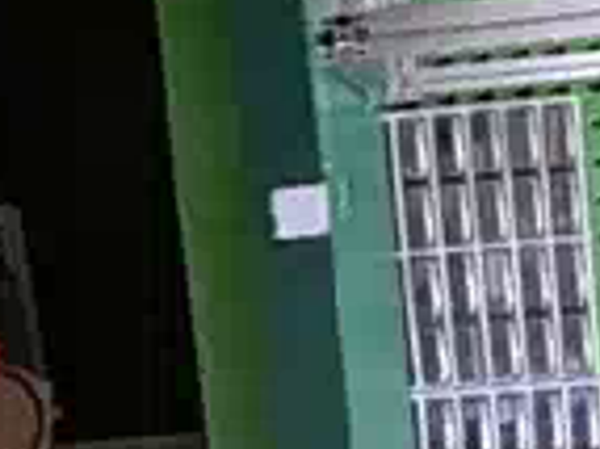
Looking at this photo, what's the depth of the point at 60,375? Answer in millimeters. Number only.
1348
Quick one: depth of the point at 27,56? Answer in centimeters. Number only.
130.4
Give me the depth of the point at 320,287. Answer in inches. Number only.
13.5
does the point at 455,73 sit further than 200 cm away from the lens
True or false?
false
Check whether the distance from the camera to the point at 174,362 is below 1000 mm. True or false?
false
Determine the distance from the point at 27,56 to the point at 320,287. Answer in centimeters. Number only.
107.0
